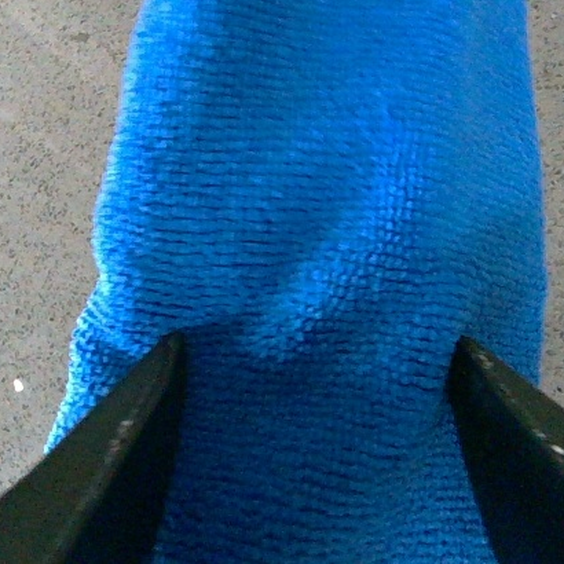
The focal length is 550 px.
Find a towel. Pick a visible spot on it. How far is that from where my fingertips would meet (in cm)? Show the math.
Where the fingertips would meet: pixel (309, 358), depth ~ 10.2 cm
Towel: pixel (323, 179), depth ~ 10.1 cm
Ahead = object depth - fingertip depth = 10.1 - 10.2 = -0.1 cm
Right of the fingertips ~ 0.3 cm
Down from the fingertips ~ -3.3 cm
Straight-line distance = sqrt(ahead**2 + right**2 + down**2) = sqrt((-0.1)**2 + 0.3**2 + (-3.3)**2) = 3.3 cm
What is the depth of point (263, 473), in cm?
8.8
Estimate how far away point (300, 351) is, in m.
0.092
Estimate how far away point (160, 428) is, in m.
0.078
